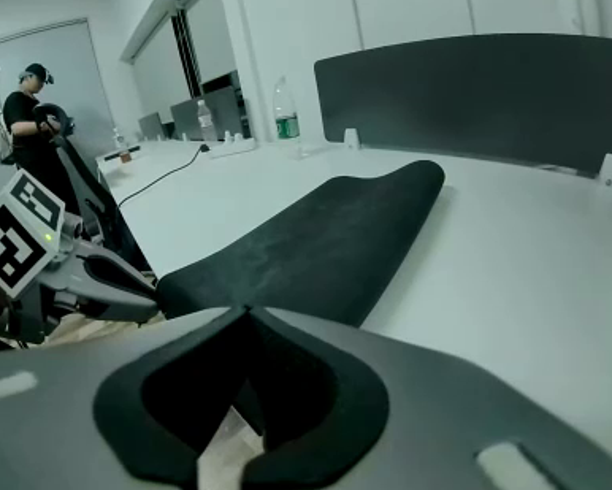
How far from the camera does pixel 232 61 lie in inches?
40.41

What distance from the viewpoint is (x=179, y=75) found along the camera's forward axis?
4.215 ft

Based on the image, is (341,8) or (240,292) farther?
(341,8)

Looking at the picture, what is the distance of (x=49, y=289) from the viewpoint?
13.4 cm

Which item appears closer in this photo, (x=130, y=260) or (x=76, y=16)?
(x=130, y=260)

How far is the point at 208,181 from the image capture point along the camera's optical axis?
574 mm

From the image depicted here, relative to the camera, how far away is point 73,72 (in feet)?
4.141

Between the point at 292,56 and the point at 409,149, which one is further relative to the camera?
the point at 292,56

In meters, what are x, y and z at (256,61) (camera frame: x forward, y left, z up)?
(0.753, 0.169, 0.719)

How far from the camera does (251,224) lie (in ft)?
1.233

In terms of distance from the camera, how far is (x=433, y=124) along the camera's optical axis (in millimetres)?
475

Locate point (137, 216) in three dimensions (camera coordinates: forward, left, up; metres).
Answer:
(0.448, 0.373, 0.051)

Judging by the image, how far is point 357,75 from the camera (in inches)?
19.60

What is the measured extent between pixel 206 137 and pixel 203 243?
838 mm

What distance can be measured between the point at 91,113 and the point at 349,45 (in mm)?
2663

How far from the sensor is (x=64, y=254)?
0.146 meters

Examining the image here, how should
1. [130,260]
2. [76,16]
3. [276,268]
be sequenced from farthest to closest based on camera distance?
1. [76,16]
2. [130,260]
3. [276,268]

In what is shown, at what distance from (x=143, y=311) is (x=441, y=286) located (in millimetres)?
299

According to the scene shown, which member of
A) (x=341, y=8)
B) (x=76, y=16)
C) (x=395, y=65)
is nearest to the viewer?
(x=395, y=65)

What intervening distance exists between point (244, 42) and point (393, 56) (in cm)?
63.6

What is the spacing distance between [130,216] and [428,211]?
1.896 feet

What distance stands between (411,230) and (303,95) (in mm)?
687

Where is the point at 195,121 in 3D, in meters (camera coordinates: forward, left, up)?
(1.104, 0.594, 0.676)
